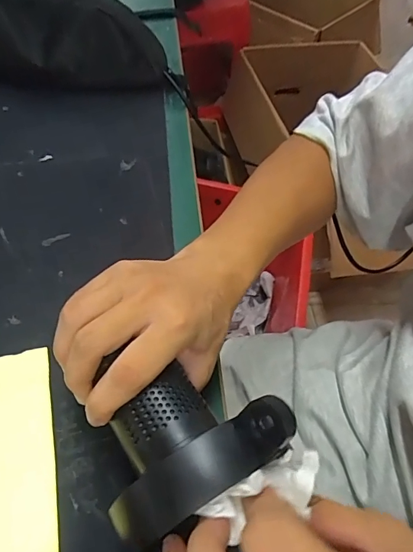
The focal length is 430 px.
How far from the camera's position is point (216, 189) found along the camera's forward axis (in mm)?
1087

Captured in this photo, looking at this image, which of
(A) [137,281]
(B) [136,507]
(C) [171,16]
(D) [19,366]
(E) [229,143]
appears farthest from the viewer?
(E) [229,143]

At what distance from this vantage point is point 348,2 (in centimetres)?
167.7

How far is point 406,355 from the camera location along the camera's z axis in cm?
38.3

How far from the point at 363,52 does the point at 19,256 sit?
1.60 metres

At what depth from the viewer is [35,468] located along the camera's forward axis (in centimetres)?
25.4

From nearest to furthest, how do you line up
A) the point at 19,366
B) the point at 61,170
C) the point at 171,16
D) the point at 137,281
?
the point at 137,281, the point at 19,366, the point at 61,170, the point at 171,16

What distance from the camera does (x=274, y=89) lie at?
1.60 metres

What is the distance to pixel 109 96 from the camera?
537mm

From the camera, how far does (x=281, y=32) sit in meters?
1.52

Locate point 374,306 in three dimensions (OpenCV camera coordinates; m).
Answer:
(0.498, 0.113, 1.426)

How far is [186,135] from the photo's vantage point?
528mm

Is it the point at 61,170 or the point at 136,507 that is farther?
the point at 61,170

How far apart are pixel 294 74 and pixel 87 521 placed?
5.264ft

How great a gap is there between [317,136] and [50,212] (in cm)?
24.0

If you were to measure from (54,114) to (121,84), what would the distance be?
8.9 cm

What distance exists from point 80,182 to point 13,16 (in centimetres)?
25.7

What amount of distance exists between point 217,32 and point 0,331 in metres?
1.31

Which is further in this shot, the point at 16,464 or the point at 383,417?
the point at 383,417

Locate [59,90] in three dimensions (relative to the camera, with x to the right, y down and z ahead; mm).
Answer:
(-186, -218, 518)

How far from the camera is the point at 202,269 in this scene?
28.2cm

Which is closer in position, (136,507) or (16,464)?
(136,507)

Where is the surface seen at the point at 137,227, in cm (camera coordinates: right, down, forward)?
(-7.0, -4.0, 39.2)
